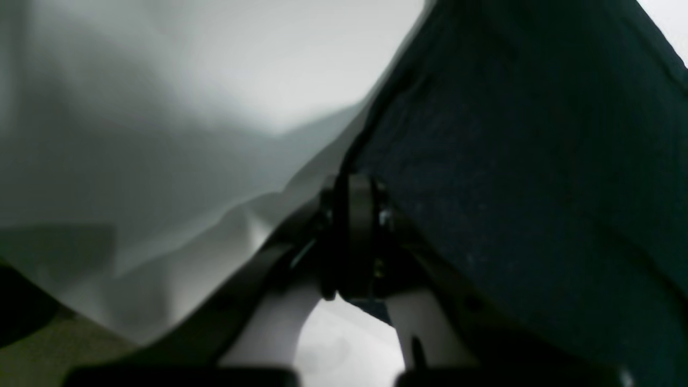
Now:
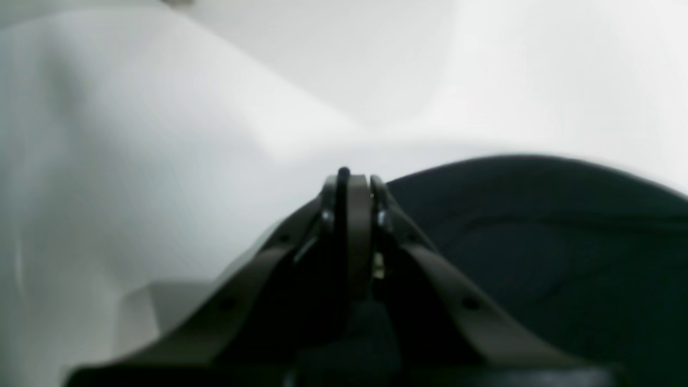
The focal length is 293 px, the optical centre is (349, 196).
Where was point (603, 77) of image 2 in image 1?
out of view
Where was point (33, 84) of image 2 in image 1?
out of view
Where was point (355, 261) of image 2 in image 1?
moved
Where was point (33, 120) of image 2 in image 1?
out of view
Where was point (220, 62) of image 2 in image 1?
out of view
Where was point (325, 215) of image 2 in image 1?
on the gripper
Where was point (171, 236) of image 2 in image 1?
out of view
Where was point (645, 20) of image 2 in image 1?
out of view
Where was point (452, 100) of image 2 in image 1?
out of view
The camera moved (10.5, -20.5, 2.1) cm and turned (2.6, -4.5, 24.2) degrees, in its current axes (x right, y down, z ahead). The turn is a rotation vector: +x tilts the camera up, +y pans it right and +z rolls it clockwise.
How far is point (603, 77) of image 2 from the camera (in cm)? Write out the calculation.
Match in image 1: out of view, so can't triangulate
Depth ≈ 20.3 cm
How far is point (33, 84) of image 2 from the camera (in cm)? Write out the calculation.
Match in image 1: out of view, so can't triangulate
Depth ≈ 18.4 cm
